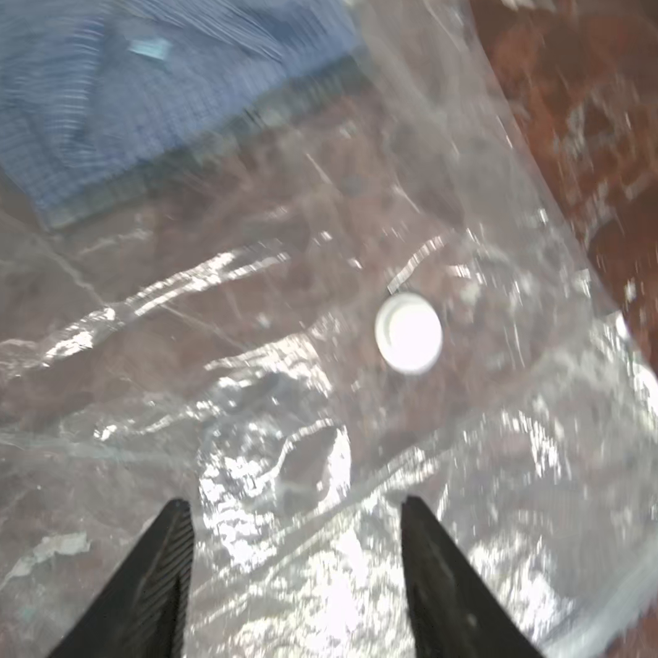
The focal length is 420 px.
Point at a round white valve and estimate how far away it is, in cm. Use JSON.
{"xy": [406, 353], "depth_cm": 31.5}
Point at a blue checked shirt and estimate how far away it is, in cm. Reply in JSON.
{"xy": [89, 36], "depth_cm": 27.5}
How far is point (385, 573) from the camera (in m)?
0.282
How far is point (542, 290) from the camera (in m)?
0.350
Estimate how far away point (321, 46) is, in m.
0.320
